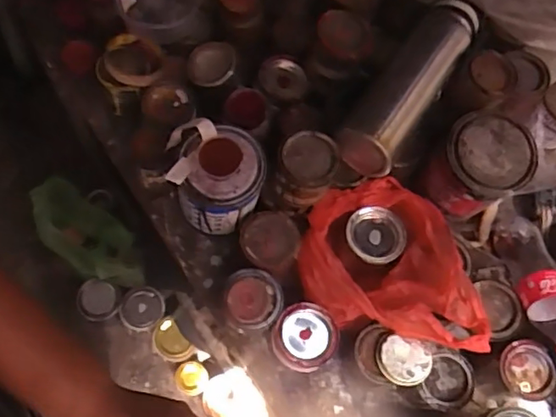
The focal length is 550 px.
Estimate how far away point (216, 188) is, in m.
0.623
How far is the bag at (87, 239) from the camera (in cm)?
128.7
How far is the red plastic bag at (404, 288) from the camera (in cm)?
64.7
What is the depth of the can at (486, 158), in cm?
68.7
